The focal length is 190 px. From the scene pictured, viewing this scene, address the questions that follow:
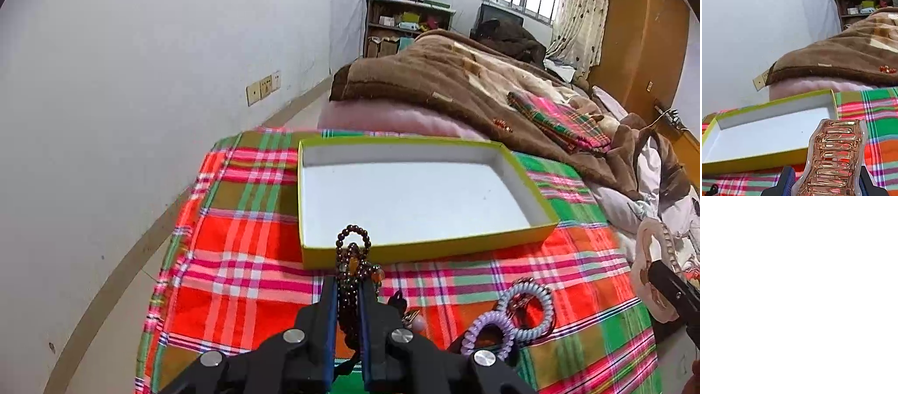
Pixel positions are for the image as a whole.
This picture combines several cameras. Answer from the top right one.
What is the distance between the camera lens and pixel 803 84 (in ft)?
1.807

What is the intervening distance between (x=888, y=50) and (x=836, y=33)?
170.2 cm

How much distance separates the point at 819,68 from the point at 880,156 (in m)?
0.345

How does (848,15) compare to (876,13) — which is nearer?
(876,13)

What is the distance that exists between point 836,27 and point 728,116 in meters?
2.089

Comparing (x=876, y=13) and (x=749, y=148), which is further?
(x=876, y=13)

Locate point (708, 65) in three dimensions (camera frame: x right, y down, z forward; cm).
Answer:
(-52.9, -19.6, 102.5)

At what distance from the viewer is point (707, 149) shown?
0.370 metres

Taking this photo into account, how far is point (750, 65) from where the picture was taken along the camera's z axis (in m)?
1.280

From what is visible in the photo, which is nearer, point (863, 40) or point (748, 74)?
point (863, 40)

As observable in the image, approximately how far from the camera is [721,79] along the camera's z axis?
110.8 cm

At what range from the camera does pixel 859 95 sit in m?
0.387

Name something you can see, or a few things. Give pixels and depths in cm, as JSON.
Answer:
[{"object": "yellow-green box", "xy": [748, 158], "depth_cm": 27.3}]

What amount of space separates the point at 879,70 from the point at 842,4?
1993 mm

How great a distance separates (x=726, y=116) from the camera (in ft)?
1.392

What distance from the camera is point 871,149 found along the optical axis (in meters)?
0.255

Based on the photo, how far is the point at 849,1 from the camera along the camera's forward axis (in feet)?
7.144

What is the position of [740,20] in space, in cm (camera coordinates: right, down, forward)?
(-39.6, -51.3, 117.0)
